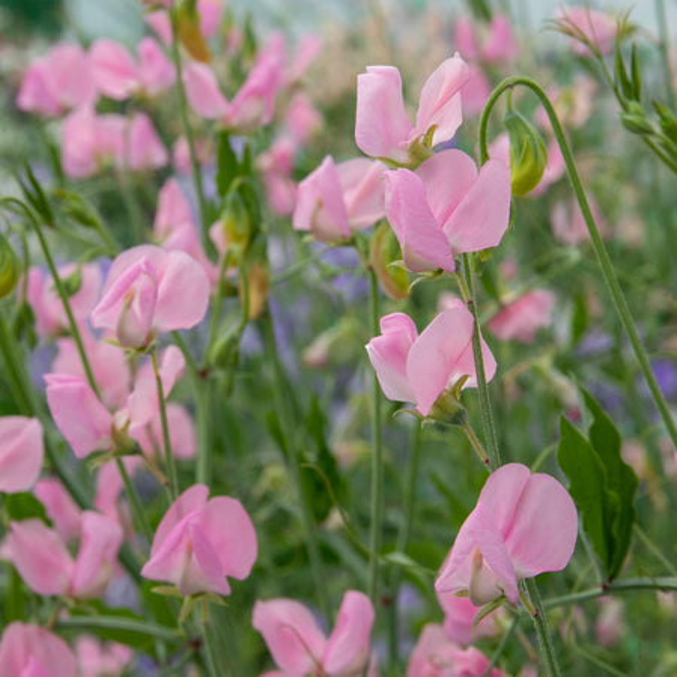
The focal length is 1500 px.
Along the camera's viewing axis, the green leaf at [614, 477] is 18.2 inches out.
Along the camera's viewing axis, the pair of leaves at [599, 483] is 17.9 inches out.
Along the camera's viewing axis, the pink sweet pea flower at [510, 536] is 15.7 inches out.
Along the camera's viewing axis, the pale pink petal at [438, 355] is 15.5 inches out.
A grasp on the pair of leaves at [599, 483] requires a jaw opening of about 0.8 inches.
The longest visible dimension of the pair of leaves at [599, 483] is 2.2 inches.
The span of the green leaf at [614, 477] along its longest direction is 2.2 inches.
